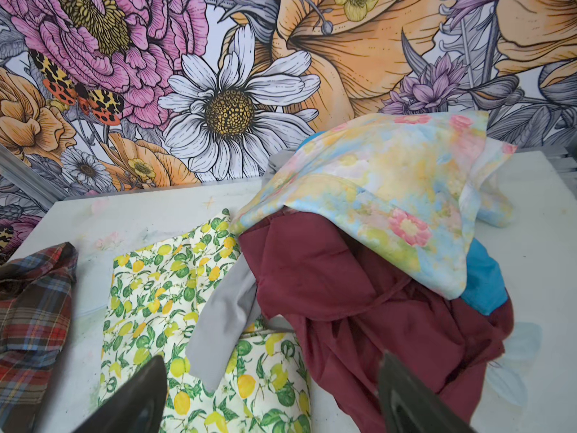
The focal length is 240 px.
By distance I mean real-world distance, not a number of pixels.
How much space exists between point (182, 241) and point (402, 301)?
1.215ft

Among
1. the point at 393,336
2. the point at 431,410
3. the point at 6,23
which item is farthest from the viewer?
the point at 6,23

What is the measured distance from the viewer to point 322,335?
0.712 ft

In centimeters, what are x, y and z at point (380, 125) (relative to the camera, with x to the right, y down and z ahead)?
(11.9, -11.1, 33.3)

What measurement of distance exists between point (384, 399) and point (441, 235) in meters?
0.214

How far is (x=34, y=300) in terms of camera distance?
363mm

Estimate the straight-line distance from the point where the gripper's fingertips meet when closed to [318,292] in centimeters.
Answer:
14.0

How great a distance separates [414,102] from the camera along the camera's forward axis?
40.7 centimetres

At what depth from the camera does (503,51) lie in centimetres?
35.0

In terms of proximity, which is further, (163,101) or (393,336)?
(163,101)

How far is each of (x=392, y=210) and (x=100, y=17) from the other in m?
0.489

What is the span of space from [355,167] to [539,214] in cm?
27.9

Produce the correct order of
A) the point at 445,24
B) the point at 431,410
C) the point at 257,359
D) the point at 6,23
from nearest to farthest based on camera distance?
the point at 431,410 → the point at 257,359 → the point at 445,24 → the point at 6,23

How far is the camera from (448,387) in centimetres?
21.4

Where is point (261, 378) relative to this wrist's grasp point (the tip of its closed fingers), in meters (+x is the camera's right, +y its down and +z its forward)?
(-0.021, 0.107, 0.159)

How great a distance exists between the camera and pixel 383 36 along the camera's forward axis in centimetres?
34.8

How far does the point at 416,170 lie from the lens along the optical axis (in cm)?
29.0

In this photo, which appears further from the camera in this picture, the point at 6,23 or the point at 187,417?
the point at 6,23

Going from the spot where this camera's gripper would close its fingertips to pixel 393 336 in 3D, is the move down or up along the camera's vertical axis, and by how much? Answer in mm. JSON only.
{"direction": "down", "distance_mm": 50}

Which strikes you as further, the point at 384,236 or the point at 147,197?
the point at 147,197

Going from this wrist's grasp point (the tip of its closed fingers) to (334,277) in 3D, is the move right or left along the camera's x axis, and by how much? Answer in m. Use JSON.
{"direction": "right", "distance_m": 0.053}

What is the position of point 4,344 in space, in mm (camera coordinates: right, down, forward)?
(-424, 177, 321)

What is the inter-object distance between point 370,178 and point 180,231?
0.376 m

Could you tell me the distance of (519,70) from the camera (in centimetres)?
36.5

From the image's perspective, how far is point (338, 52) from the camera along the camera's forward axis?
0.365 m

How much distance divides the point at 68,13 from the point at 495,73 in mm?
628

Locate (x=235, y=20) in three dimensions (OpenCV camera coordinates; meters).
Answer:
(-0.076, -0.256, 0.349)
